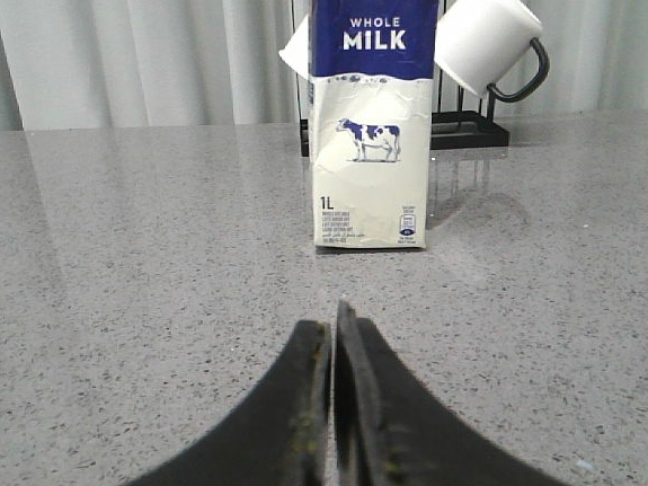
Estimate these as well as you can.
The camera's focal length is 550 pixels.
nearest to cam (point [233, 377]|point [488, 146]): Point [233, 377].
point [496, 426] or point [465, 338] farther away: Point [465, 338].
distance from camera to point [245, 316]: 29.8 centimeters.
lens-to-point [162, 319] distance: 29.9 centimeters.
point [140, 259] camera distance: 36.9 centimeters.
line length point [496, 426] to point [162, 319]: 17.7 centimeters.
